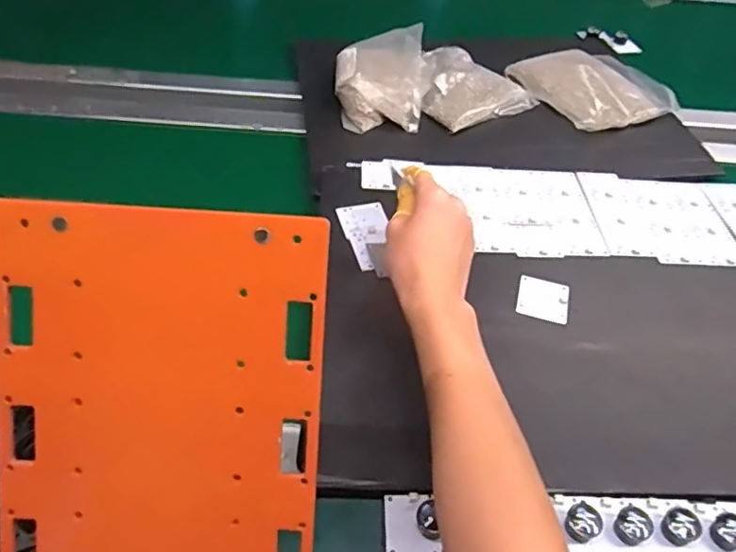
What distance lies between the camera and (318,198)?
635 mm

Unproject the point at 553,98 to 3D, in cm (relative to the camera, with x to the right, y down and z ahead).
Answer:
(23.9, -22.8, 78.2)

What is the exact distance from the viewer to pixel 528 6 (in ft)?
3.71

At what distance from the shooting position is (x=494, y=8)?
1.13m

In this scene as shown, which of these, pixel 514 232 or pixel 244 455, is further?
pixel 514 232

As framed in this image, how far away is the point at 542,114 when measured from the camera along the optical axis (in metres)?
0.76

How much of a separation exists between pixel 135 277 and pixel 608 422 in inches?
14.49

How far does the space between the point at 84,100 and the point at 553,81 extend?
601mm

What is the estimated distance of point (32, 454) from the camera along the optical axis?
0.31 meters

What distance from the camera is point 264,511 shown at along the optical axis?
313 mm

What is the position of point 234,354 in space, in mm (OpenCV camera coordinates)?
(-66, 39, 302)

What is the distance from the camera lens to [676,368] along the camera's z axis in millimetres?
506

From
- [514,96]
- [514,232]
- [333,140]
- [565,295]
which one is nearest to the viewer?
[565,295]

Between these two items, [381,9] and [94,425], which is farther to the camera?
[381,9]

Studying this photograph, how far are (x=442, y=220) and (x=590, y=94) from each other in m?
0.40

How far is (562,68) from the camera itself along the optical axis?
0.81 m

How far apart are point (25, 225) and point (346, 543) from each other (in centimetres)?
28.5

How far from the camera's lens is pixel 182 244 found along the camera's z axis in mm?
290

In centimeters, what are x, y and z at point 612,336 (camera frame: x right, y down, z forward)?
(21.1, 5.2, 52.3)

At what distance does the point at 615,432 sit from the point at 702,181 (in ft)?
1.21

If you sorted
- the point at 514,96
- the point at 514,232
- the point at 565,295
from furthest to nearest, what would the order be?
the point at 514,96 > the point at 514,232 > the point at 565,295

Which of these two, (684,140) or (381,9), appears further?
(381,9)

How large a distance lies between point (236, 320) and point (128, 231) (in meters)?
0.07
